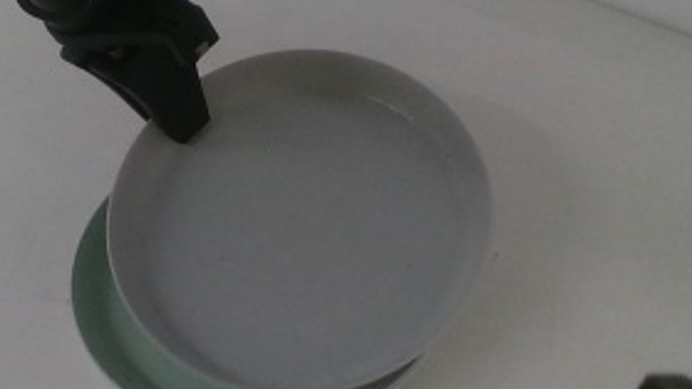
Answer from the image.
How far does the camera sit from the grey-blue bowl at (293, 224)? Approx. 57.2cm.
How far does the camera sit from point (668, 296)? Approx. 56.3cm.
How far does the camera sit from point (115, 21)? Approx. 48.7cm.
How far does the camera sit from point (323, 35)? Approx. 68.4cm.
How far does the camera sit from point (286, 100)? Approx. 61.8cm.
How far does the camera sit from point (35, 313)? Approx. 55.4cm.
